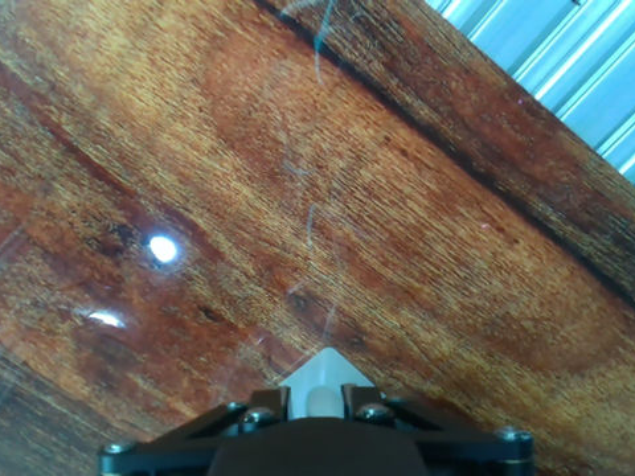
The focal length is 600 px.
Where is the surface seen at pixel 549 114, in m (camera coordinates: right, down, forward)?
(0.151, -0.080, 0.386)

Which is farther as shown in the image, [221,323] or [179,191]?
[221,323]

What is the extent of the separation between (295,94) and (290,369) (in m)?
0.22

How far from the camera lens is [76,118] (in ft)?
1.33

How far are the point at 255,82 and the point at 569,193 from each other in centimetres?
22.4

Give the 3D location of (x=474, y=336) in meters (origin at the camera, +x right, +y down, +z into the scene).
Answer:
(0.121, 0.076, 0.459)

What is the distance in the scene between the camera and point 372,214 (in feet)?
1.38

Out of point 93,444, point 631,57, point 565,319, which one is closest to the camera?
point 631,57

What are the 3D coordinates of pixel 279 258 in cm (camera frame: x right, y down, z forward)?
(-2.8, 1.5, 44.1)

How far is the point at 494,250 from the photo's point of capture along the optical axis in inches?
16.82

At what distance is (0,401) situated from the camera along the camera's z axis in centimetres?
51.5

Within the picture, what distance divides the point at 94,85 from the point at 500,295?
320 millimetres

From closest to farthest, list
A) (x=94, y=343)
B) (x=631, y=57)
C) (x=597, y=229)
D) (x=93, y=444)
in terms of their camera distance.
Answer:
(x=631, y=57), (x=597, y=229), (x=94, y=343), (x=93, y=444)

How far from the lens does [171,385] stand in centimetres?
49.7

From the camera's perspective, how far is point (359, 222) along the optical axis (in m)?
0.42

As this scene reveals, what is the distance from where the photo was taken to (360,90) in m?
0.39

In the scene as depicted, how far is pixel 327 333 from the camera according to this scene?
0.47m

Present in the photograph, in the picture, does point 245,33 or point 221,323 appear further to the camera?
point 221,323

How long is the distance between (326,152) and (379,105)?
0.05 metres

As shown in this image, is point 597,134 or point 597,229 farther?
point 597,229

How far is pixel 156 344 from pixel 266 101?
21.7 cm

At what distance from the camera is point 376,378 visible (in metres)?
0.48

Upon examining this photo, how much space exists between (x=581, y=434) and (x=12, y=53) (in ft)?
1.67
